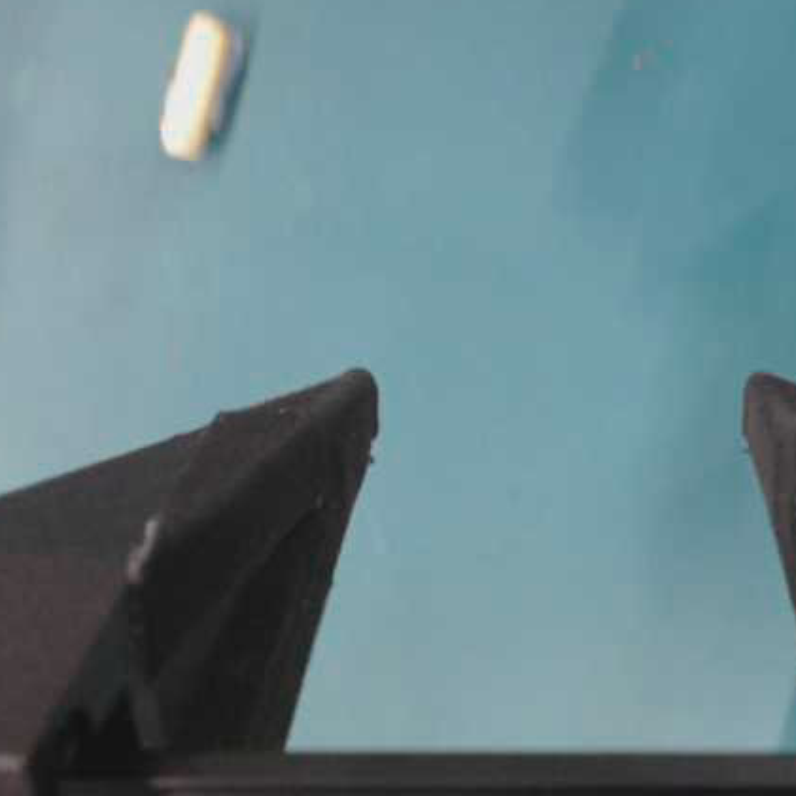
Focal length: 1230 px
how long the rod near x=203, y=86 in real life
About 1 inch.
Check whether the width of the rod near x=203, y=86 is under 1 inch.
Yes.
